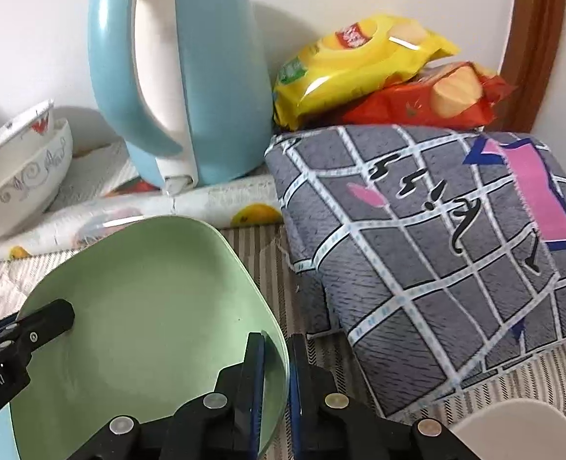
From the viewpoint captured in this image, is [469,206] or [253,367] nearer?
[253,367]

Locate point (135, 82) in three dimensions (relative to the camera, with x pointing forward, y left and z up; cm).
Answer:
(13.2, 7.6, 8.0)

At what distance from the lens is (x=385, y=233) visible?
14.7cm

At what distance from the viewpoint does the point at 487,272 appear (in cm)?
15.6

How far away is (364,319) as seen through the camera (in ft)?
0.402

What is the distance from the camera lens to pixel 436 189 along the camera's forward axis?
176 millimetres

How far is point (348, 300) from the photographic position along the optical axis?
0.131m

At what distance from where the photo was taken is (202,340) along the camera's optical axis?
136 millimetres

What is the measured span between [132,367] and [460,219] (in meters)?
0.214

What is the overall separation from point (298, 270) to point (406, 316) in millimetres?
76

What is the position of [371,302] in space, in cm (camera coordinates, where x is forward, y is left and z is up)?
(12.3, -3.8, -3.0)

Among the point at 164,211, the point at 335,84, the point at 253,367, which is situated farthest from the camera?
the point at 335,84

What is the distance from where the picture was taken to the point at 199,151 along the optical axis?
0.220 meters

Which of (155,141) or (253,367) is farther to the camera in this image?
(155,141)

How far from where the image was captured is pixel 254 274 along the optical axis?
20.3 cm

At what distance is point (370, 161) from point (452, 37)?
29.9 centimetres

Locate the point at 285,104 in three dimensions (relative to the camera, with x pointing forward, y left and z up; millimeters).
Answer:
(255, -3, 113)

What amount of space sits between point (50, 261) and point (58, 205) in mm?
88

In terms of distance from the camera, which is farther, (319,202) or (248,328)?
(319,202)

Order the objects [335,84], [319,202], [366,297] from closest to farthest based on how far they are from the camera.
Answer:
1. [366,297]
2. [319,202]
3. [335,84]

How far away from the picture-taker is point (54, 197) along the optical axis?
0.279 metres

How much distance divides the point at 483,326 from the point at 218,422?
13.4 cm

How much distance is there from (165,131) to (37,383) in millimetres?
168
